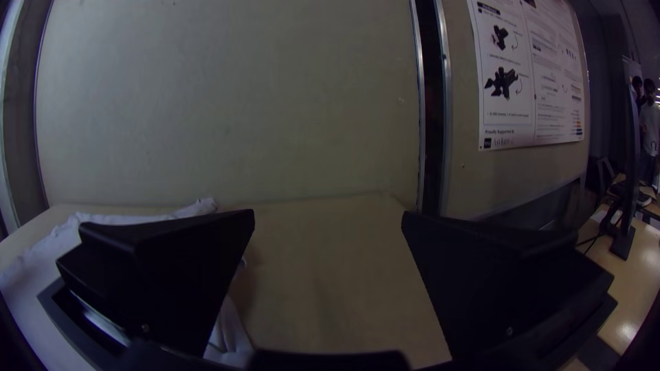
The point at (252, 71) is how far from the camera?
Approximately 51.5 cm
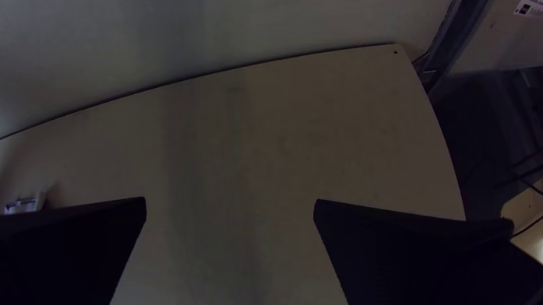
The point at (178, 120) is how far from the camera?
Approximately 39.4 cm
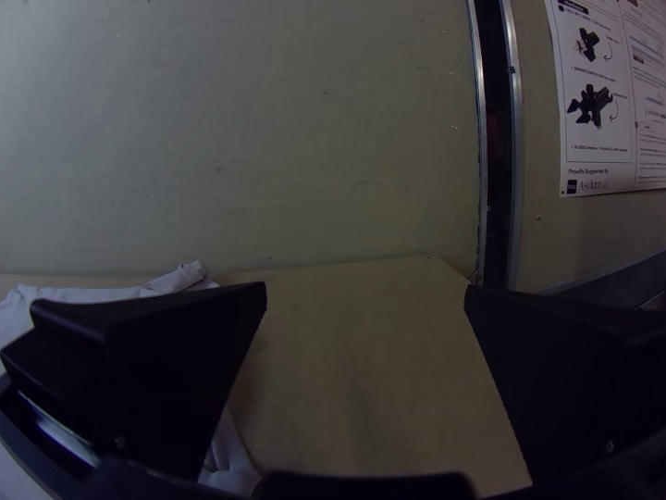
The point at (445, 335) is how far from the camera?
Approximately 33.0 cm
